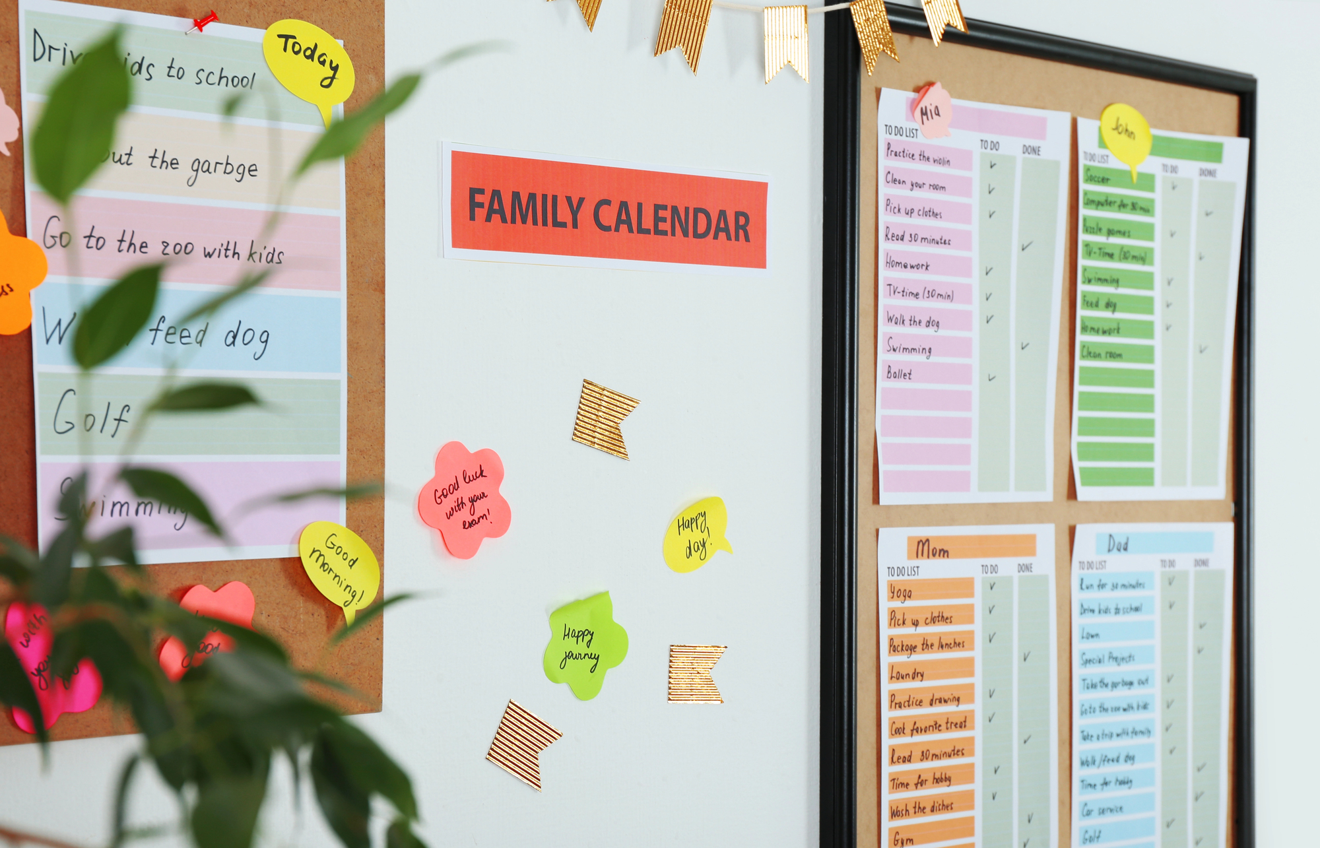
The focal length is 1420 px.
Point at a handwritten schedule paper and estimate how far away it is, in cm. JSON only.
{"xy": [970, 303], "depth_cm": 101.9}
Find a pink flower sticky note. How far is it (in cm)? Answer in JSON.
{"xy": [464, 498], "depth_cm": 89.6}
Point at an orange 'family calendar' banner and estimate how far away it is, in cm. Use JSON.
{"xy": [602, 214], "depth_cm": 92.7}
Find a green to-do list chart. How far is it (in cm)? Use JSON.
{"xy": [1156, 316], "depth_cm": 108.6}
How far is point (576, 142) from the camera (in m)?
0.922
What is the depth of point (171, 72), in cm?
82.9
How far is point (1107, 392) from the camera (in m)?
1.065
